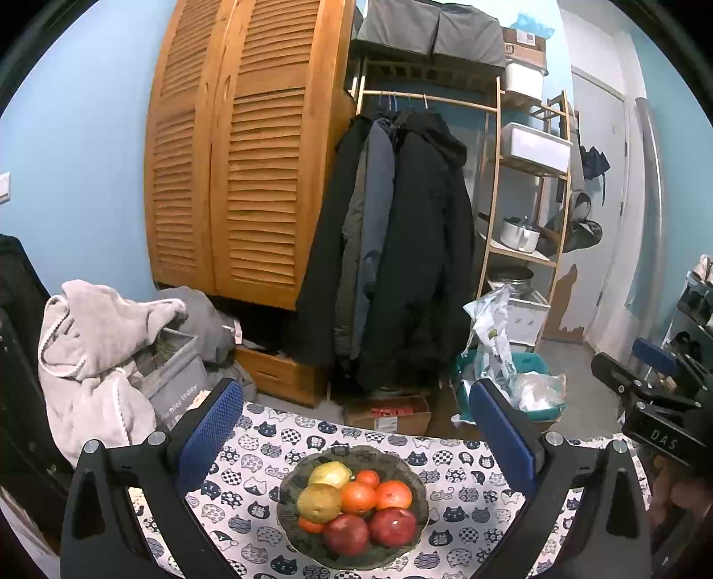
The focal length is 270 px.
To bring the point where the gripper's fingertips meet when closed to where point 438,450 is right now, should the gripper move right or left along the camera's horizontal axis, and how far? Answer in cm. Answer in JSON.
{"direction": "right", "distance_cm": 17.0}

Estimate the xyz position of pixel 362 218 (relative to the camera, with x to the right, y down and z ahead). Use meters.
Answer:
(0.019, -0.197, 0.634)

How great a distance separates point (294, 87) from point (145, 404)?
823 millimetres

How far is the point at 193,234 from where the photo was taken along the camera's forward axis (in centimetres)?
81.5

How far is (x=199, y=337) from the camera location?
0.73m

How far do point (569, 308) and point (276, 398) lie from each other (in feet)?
6.47

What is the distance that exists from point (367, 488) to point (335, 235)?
1.836 ft

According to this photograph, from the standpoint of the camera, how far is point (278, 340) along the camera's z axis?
41.38 inches

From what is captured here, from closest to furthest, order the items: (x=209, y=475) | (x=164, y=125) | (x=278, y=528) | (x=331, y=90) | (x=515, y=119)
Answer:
(x=278, y=528) → (x=209, y=475) → (x=331, y=90) → (x=164, y=125) → (x=515, y=119)

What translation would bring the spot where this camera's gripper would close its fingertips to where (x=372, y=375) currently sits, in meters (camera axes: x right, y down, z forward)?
(0.048, 0.165, 0.580)

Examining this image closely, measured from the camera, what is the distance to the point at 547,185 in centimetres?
89.2

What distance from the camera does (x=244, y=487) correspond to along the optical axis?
0.38 meters

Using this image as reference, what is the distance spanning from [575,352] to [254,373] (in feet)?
6.80

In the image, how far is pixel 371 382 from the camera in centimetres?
71.9

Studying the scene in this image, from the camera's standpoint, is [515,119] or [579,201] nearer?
[579,201]

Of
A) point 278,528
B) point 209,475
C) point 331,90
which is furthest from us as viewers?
point 331,90

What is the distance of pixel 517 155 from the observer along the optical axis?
0.64 meters

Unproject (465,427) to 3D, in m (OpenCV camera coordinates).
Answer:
(0.297, 0.340, 0.634)

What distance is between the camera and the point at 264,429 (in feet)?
1.65

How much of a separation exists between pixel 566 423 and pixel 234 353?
5.111ft

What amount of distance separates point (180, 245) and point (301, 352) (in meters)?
0.61

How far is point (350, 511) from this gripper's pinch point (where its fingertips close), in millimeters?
354

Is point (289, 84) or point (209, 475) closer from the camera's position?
point (209, 475)

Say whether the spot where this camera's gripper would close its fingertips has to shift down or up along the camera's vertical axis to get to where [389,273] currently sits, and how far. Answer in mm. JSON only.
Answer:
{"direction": "up", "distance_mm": 97}

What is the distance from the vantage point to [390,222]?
2.054ft

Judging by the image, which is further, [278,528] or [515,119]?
[515,119]

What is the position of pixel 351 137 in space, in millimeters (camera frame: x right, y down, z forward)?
(-8, -434, 638)
